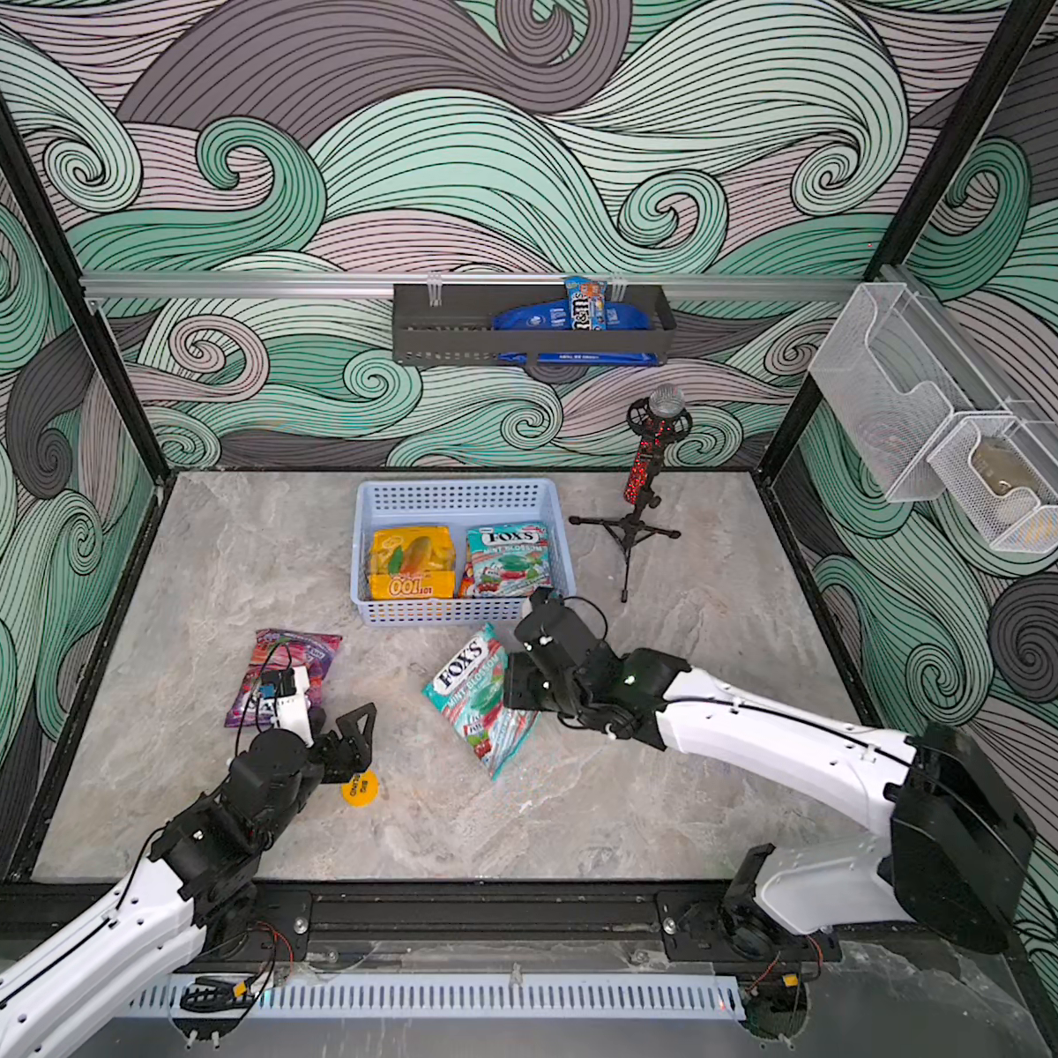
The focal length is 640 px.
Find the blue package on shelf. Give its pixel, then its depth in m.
(620, 316), 0.939 m
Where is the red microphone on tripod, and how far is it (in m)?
(663, 418), 0.962 m
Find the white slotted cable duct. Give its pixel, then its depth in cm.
(709, 997), 70.7 cm
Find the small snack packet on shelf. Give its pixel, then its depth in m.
(587, 295), 0.925 m
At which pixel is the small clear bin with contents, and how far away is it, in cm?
(1018, 498), 64.7 cm
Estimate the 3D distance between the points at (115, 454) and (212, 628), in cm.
36.8
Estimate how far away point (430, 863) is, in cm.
79.8
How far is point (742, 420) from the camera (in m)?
1.199
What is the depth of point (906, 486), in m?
0.801
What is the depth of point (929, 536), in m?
0.881
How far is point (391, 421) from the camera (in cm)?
119.5
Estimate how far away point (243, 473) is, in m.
1.247
